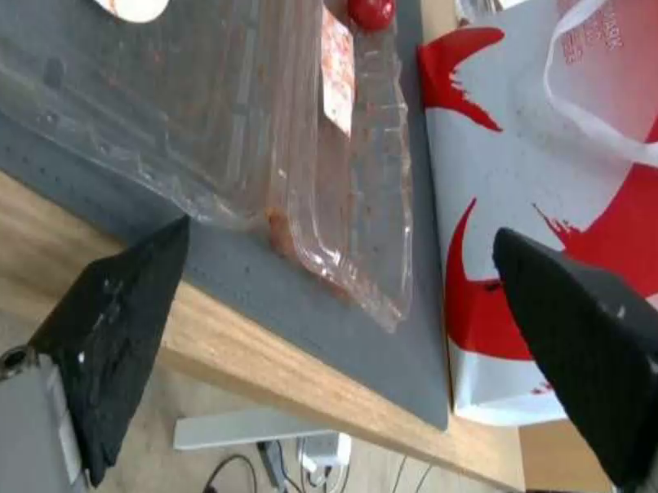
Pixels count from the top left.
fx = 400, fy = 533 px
quick check: the point at (x=180, y=433) or the point at (x=433, y=279) closer to cam? Reply in plain English. Answer: I'd say the point at (x=433, y=279).
quick check: the point at (x=310, y=51) or the point at (x=463, y=324) closer to cam? Reply in plain English. Answer: I'd say the point at (x=310, y=51).
quick check: the point at (x=286, y=302) or the point at (x=379, y=21) closer to cam? Reply in plain English. Answer: I'd say the point at (x=286, y=302).
what is distance of the point at (x=108, y=415) to the camera
Reply in plain English. Answer: Depth: 8.0 cm.
